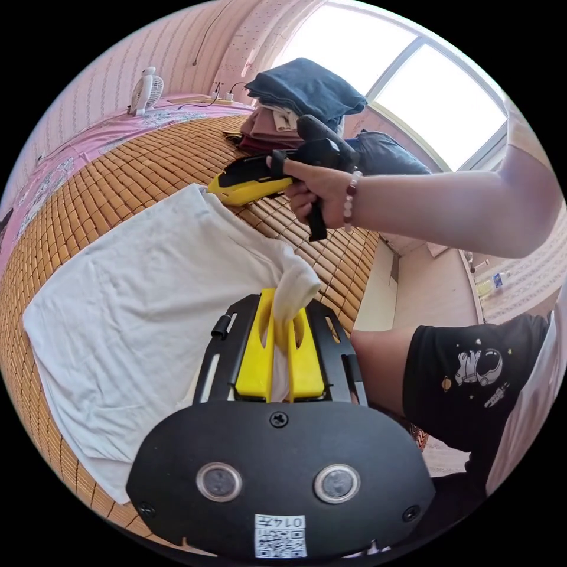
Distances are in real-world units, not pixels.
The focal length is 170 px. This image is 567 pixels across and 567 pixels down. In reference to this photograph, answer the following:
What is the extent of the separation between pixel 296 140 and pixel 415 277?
1.295 meters

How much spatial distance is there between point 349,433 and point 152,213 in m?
0.331

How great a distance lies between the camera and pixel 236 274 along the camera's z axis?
0.221 metres

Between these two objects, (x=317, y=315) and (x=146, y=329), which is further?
(x=146, y=329)

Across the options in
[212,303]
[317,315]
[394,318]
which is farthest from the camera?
[394,318]

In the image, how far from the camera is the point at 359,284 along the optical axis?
311 millimetres

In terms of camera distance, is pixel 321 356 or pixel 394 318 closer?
pixel 321 356

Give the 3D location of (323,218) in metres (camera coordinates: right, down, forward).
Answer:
(0.052, -0.096, 0.210)

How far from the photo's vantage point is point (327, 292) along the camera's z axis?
0.885 ft

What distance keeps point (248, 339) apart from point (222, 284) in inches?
5.79

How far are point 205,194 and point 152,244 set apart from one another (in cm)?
12.8

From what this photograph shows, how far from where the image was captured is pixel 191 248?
0.685ft

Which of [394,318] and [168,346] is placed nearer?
[168,346]

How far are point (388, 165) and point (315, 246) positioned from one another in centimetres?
39.3

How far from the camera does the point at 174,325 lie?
169 mm

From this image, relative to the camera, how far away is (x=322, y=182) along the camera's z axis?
173 mm

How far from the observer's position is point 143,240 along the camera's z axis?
18.5 centimetres

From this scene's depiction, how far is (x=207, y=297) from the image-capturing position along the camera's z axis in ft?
0.644

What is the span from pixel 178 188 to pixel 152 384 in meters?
0.319

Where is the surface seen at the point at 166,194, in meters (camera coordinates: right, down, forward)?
(-0.218, -0.175, 0.229)

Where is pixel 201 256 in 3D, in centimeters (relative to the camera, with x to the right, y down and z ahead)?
(-11.5, -4.5, 21.1)

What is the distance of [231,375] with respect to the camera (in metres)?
0.063

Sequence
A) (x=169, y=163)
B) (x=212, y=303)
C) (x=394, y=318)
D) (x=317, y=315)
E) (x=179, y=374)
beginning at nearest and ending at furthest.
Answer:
(x=317, y=315) < (x=179, y=374) < (x=212, y=303) < (x=169, y=163) < (x=394, y=318)
